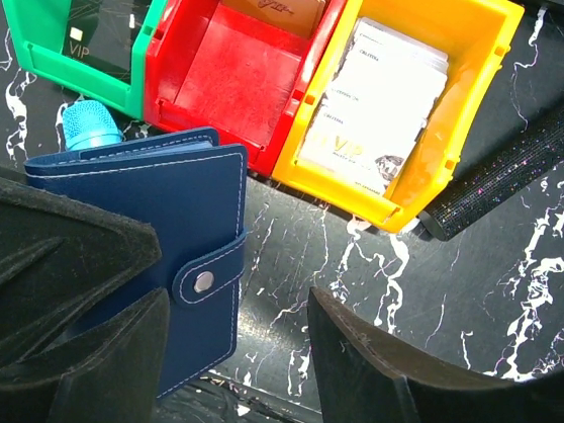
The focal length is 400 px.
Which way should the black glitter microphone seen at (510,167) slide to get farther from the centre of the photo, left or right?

Right.

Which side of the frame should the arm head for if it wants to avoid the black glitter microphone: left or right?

Left.

